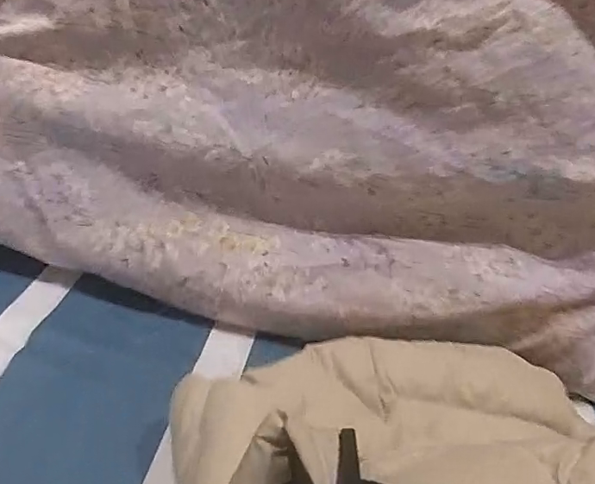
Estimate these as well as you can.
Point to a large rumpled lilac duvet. (329, 99)
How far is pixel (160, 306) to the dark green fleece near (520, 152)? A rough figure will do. The camera can't see the dark green fleece from here.
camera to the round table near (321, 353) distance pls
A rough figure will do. I don't see any round table in this image.
